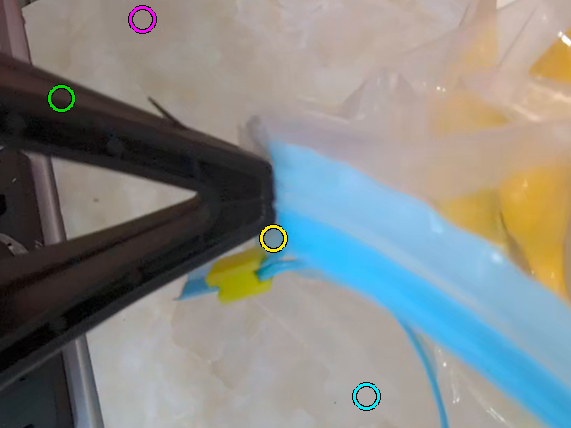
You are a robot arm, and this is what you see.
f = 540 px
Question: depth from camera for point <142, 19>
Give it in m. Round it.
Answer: 0.47

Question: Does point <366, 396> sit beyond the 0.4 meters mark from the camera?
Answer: No.

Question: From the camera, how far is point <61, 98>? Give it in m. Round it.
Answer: 0.09

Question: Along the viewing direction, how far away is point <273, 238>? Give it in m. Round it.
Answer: 0.12

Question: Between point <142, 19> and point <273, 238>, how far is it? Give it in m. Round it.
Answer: 0.39

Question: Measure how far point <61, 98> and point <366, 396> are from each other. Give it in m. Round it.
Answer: 0.20

